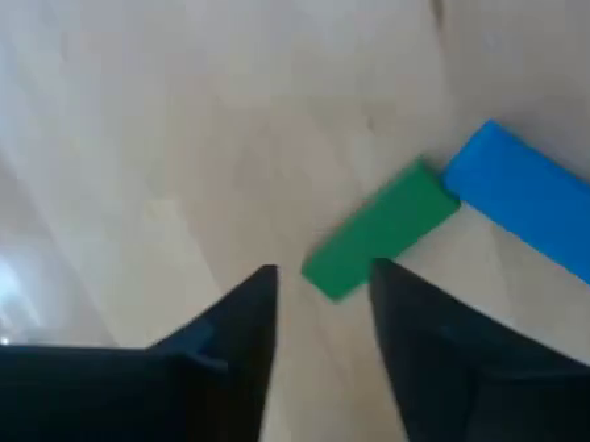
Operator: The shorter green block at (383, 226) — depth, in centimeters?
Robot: 18.7 centimeters
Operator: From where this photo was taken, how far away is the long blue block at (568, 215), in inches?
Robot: 6.4 inches
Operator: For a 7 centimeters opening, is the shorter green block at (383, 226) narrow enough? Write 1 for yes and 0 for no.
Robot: 1
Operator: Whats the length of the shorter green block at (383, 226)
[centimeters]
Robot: 7.6 centimeters
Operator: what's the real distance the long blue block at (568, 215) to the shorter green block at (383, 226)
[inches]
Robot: 2.7 inches
